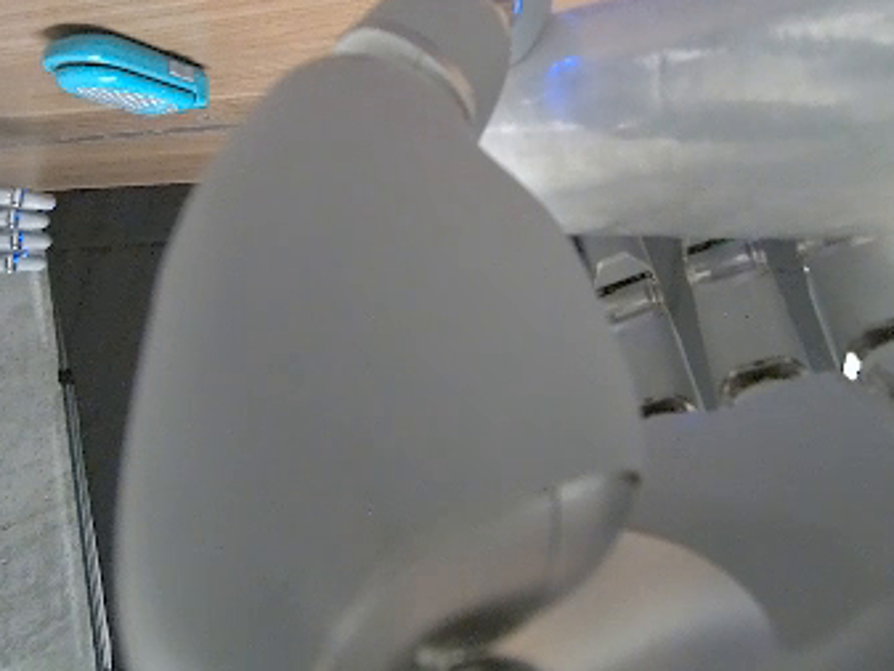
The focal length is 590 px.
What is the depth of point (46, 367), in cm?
107.0
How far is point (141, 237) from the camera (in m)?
1.00
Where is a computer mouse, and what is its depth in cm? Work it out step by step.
Position in the image: (126, 75)
Endpoints: (116, 106), (137, 43)
Apparent span = √((137 − 116)² + (106 − 43)²) = 66 px
Real span ≈ 4.0 cm
Distance = focal length × real span / apparent span = 590 × 4.0 / 66 = 35.8 cm
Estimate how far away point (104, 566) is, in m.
1.12
